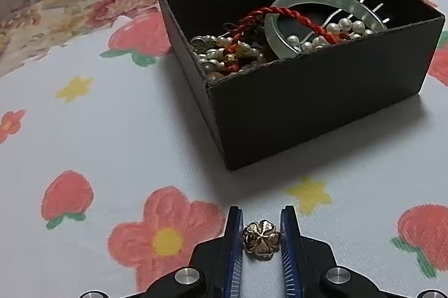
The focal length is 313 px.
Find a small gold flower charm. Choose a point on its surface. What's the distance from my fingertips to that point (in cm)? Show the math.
Where the fingertips would meet: pixel (261, 219), depth ≈ 13.1 cm
Small gold flower charm: pixel (260, 238), depth ≈ 12.5 cm
Forward = object depth - fingertip depth = 12.5 - 13.1 = -0.6 cm
Right of the fingertips ≈ 0.0 cm
Down from the fingertips ≈ 0.7 cm
Straight-line distance = √(forward² + right² + down²) = √((-0.6)² + 0.0² + 0.7²) = 0.9 cm
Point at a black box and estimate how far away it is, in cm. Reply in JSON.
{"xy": [314, 93], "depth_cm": 13.3}
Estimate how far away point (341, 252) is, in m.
0.123
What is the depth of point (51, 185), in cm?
14.8
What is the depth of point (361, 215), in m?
0.133
